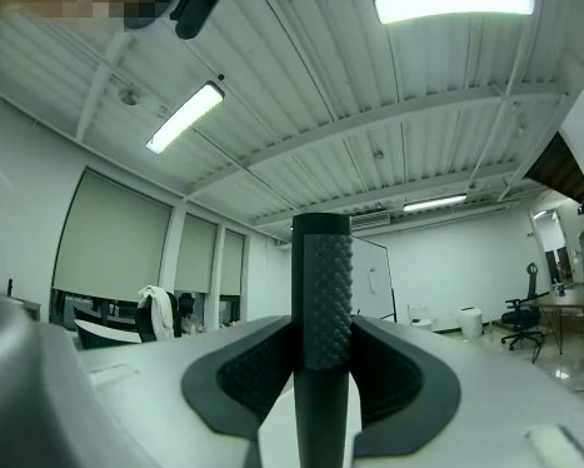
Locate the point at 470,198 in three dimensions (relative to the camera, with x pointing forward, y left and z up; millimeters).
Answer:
(3046, -3930, 778)

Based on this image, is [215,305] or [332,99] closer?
[332,99]

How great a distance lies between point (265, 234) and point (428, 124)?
4.373 metres

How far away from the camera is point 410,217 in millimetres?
3956

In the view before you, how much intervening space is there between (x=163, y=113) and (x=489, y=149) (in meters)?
4.278

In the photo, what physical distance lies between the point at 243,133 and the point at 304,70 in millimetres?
1050

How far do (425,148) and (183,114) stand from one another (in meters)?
2.910

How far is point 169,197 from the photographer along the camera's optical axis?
3163 mm

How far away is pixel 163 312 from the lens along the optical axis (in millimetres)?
1323

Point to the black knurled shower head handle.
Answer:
(322, 313)

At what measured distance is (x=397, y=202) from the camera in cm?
358.2

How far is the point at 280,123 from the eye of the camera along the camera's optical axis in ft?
6.476

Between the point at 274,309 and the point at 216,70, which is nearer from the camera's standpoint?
the point at 216,70

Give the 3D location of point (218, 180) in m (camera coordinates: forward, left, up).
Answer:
(2.762, 1.119, 0.782)

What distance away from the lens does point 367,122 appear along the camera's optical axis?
5.442 feet

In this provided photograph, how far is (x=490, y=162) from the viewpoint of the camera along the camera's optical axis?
6.647 ft

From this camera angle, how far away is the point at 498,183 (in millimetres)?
2403

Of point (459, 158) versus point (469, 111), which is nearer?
point (469, 111)
